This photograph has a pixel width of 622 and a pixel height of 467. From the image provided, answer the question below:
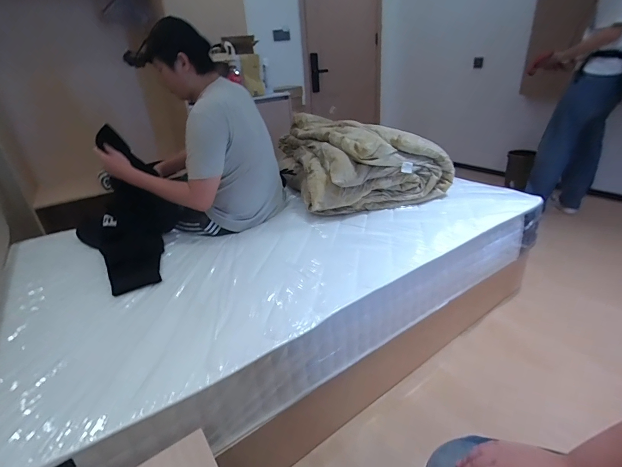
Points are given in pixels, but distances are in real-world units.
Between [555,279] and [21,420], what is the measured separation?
6.915 ft

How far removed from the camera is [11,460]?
0.616 meters

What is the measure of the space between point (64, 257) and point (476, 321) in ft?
5.642

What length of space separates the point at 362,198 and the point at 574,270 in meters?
1.285

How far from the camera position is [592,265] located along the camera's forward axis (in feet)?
5.844

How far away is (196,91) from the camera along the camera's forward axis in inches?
50.19

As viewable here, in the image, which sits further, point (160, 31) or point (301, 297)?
point (160, 31)

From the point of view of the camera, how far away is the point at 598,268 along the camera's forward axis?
1761mm

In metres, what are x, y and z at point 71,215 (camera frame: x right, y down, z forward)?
(-1.185, -0.088, 1.648)

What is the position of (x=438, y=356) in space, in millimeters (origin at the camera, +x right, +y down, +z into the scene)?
(500, 482, 1309)

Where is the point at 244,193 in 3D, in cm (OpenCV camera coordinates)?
(-27.2, -16.1, 135.7)

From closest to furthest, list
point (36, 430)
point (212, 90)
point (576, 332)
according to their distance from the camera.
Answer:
point (36, 430), point (212, 90), point (576, 332)

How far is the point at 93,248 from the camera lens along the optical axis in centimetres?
126.4

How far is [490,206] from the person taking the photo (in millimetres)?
1418

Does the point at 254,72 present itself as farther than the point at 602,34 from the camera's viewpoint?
Yes

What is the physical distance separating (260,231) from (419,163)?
2.326 ft

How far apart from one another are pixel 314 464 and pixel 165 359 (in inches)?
22.79

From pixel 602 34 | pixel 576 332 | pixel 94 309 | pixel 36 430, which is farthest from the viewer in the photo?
pixel 602 34

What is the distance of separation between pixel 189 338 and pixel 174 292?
16.0 cm

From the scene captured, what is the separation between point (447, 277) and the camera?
1189mm

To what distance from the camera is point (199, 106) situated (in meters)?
1.150

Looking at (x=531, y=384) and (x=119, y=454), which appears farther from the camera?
(x=531, y=384)

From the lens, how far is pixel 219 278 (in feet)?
3.422
